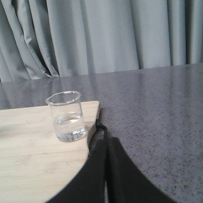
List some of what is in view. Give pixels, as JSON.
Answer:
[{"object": "small clear glass beaker", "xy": [68, 117]}]

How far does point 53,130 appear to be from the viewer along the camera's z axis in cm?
33.9

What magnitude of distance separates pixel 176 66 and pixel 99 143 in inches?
25.89

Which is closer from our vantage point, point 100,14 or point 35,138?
point 35,138

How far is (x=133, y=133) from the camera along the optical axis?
12.92 inches

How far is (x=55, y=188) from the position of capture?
0.216 metres

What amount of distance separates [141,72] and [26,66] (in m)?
0.429

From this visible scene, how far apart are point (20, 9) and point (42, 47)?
13.2 centimetres

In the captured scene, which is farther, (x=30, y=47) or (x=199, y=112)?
(x=30, y=47)

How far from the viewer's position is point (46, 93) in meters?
0.595

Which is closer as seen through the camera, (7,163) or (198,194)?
(198,194)

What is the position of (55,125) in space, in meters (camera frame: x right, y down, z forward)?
(-0.064, 0.032, 0.291)

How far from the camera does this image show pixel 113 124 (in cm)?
36.8

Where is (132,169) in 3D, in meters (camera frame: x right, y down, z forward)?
(0.012, 0.027, 0.083)

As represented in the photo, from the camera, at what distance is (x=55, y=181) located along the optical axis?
0.742 feet

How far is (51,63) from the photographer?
759 millimetres

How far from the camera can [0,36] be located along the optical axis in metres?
0.726

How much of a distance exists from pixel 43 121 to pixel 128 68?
44.2 cm
